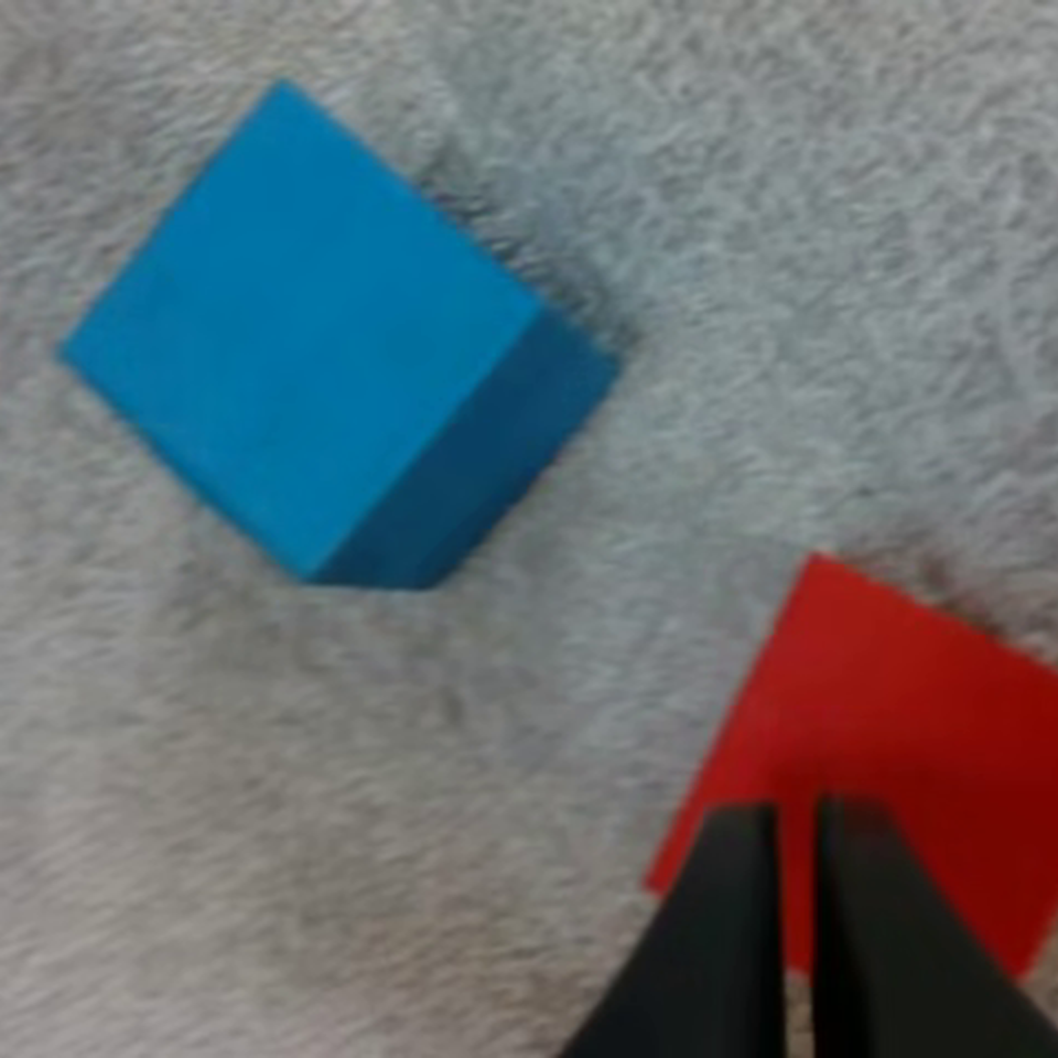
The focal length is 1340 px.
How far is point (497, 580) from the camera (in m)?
0.17
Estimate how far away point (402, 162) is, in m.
0.18
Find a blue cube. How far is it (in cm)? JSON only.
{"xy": [314, 347], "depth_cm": 13.8}
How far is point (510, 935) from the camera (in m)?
0.17
